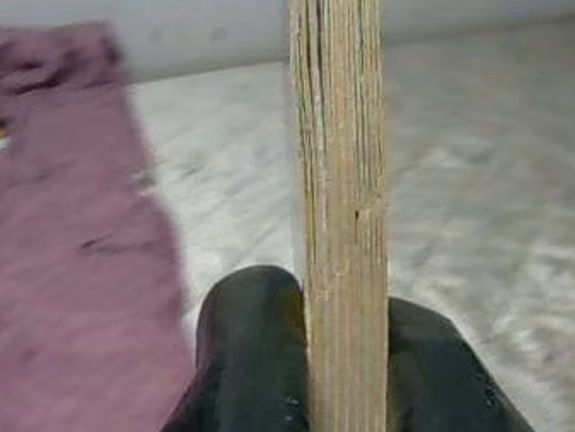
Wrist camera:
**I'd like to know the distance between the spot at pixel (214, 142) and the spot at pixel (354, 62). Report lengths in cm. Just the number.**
102.8

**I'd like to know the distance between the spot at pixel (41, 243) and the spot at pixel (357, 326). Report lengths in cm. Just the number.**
78.3

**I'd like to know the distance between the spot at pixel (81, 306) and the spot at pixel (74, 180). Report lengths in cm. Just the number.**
29.8

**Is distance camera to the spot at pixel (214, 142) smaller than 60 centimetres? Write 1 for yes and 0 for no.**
0

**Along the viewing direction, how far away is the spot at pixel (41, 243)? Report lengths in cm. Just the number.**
79.5

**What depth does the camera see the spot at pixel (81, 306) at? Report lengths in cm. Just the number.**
67.9

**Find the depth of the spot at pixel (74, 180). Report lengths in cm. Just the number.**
93.1

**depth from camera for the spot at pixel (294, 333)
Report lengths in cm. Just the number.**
7.5

